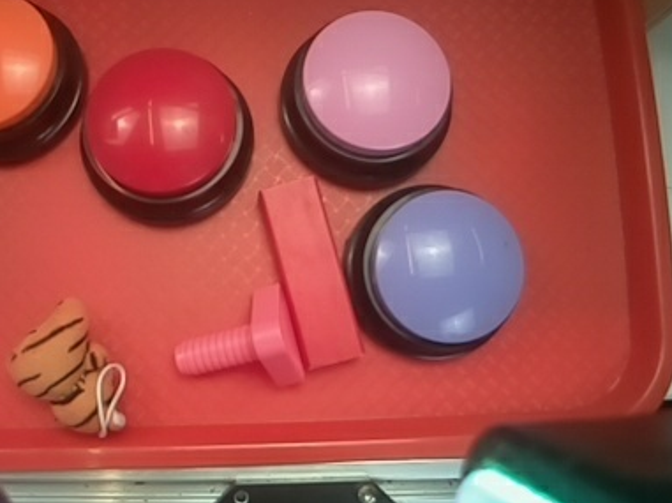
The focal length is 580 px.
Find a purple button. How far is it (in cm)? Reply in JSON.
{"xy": [376, 82], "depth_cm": 27.2}
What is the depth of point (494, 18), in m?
0.306
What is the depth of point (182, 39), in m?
0.304
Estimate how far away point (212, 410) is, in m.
0.290
